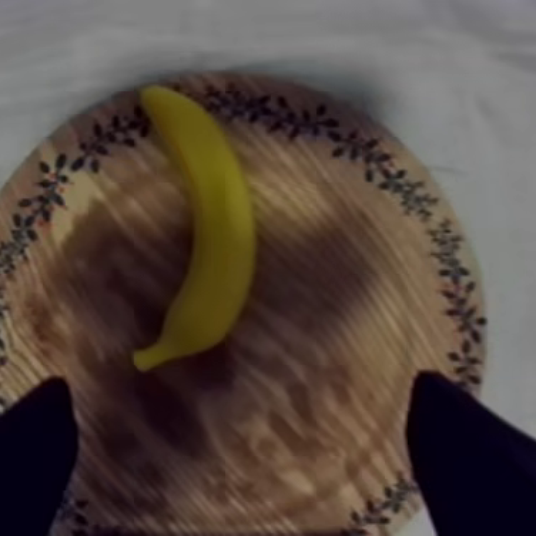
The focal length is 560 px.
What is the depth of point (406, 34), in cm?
31.9
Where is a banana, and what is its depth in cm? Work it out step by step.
Pixel: (205, 308)
Edges: (192, 352), (200, 106)
Span in pixels = sqrt((200 - 192)**2 + (352 - 106)**2) = 246 px
Real span ~ 12.7 cm
Depth = focal length * real span / span in pixels = 560 * 12.7 / 246 = 28.9 cm
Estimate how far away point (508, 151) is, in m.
0.328
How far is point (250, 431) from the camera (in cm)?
30.4
